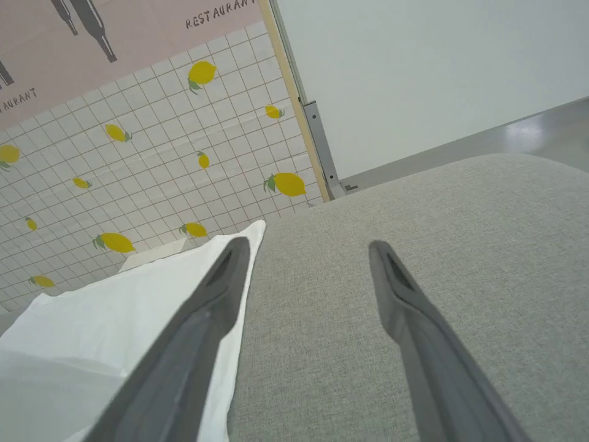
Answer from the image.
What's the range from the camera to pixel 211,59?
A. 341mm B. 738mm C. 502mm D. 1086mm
B
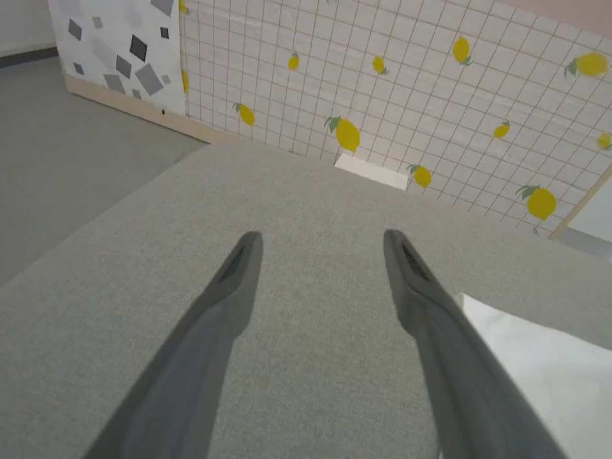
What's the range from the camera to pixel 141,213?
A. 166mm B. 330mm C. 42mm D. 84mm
B
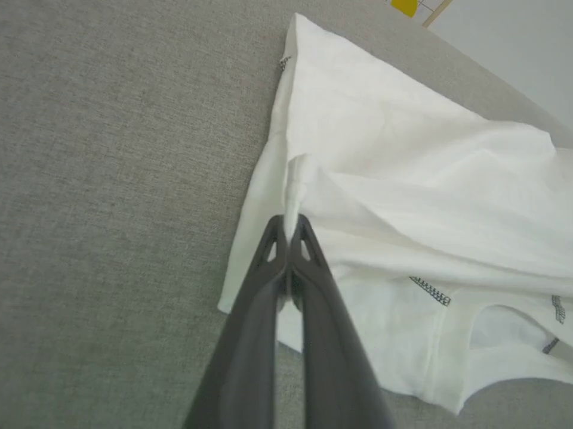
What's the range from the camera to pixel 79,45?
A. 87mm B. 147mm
B
